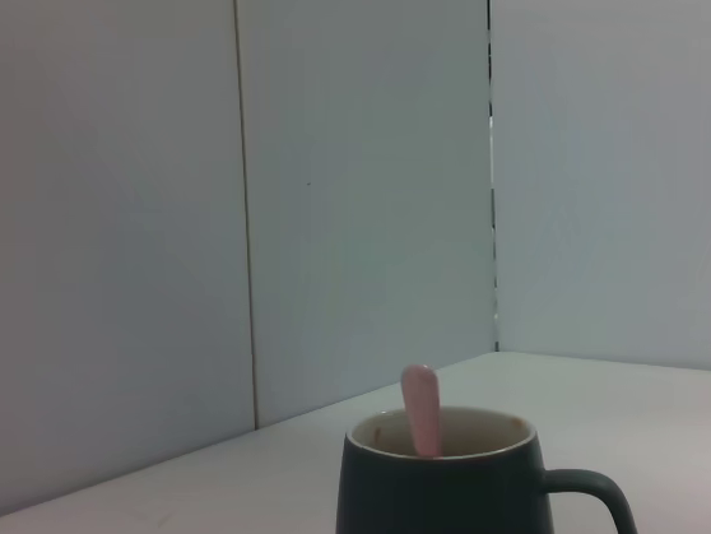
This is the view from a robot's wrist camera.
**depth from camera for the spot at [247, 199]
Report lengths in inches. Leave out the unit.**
25

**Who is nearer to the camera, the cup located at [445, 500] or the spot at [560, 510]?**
cup located at [445, 500]

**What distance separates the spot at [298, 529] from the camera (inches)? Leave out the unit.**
18

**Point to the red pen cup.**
Not in this picture.

